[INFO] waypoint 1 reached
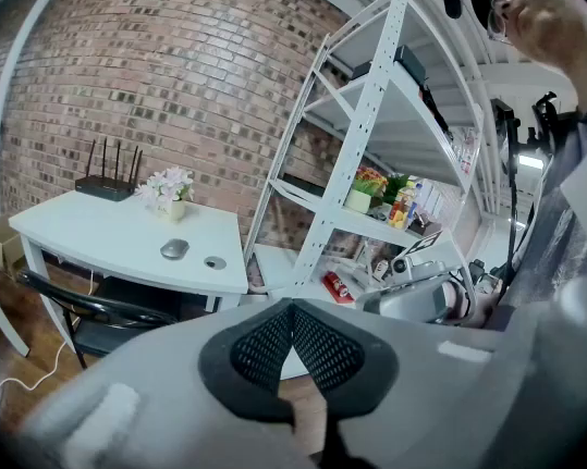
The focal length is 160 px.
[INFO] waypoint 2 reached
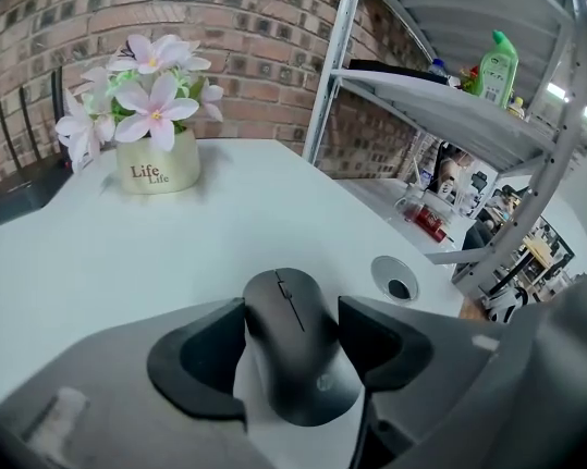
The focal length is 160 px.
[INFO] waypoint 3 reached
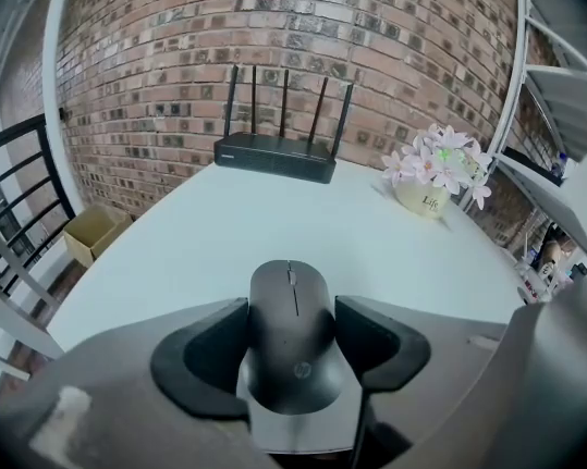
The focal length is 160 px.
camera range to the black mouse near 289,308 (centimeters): 11.0
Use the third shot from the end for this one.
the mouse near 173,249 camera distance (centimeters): 42.2
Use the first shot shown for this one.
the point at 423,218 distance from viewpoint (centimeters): 76.2
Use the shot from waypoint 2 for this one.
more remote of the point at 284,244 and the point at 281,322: point at 284,244
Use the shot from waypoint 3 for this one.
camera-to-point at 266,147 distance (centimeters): 29.9
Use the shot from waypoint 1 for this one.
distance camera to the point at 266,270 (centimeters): 81.8
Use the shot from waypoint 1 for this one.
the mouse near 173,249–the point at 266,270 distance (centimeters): 46.9
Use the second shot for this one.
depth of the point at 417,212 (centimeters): 54.9
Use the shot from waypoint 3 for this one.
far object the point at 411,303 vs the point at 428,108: point at 428,108
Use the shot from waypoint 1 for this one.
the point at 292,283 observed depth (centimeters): 45.4
